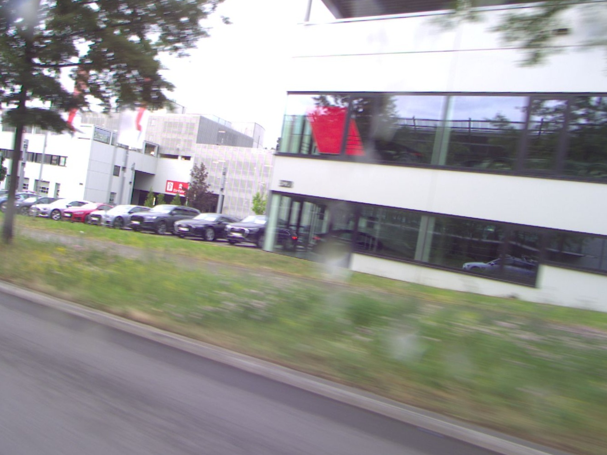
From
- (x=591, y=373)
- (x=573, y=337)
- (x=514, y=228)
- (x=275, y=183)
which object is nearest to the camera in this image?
(x=591, y=373)

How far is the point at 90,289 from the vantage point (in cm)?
702

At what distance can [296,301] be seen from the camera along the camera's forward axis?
686 centimetres

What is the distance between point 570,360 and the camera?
4960 millimetres

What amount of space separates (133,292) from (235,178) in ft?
213

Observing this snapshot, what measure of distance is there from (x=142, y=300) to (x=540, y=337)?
5729 millimetres

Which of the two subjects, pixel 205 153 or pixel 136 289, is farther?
pixel 205 153

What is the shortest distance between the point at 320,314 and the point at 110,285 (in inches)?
136

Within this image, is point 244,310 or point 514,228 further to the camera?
point 514,228

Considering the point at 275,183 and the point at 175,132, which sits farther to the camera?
the point at 175,132

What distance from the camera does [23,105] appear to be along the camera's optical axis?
9742 millimetres

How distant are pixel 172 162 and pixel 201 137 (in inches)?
266

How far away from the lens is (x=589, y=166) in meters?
21.4

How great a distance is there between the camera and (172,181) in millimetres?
76449

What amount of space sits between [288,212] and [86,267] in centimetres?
1341

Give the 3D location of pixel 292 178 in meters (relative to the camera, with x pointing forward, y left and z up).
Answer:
(18.56, 0.48, 1.92)

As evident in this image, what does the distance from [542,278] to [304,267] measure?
23.8 ft

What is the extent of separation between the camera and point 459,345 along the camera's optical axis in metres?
5.65

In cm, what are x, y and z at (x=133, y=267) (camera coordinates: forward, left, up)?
(873, 341, -77)

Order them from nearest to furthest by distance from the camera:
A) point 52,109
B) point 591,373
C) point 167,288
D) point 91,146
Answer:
point 591,373, point 167,288, point 52,109, point 91,146

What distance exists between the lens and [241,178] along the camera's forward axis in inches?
2766

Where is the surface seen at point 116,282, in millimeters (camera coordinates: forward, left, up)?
(7458, 3209, -907)

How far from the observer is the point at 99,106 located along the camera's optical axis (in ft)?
35.4
